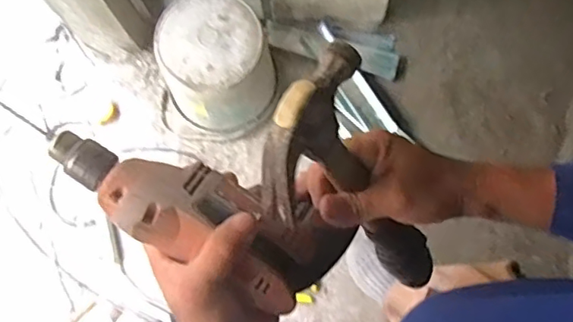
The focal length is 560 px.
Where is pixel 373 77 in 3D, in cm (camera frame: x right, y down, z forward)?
(25.0, -24.1, 161.5)

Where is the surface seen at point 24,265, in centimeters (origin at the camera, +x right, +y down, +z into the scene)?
(-74.1, 29.6, 159.6)

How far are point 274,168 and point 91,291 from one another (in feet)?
4.36

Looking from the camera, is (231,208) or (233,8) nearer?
(231,208)

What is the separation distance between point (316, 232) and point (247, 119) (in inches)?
45.16

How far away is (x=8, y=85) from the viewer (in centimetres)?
165.0

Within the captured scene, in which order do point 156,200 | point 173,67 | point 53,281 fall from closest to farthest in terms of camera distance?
point 156,200, point 173,67, point 53,281

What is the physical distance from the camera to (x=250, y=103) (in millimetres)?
1542

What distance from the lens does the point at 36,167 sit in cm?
162.7

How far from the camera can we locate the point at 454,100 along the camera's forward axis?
5.242 feet

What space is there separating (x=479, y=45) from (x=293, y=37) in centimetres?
61.0

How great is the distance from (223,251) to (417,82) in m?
1.33

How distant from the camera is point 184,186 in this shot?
0.41m

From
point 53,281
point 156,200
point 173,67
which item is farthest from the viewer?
point 53,281

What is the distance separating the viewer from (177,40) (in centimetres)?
130.8

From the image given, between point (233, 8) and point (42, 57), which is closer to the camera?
point (233, 8)

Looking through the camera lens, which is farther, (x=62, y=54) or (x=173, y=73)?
(x=62, y=54)

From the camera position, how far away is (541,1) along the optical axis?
1.76 metres

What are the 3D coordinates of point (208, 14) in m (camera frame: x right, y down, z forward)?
(-0.185, -0.349, 1.328)

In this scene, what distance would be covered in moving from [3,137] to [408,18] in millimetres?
1248

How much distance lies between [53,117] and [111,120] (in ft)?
0.52

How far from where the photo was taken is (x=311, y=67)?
1.71 m

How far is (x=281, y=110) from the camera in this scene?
1.271ft
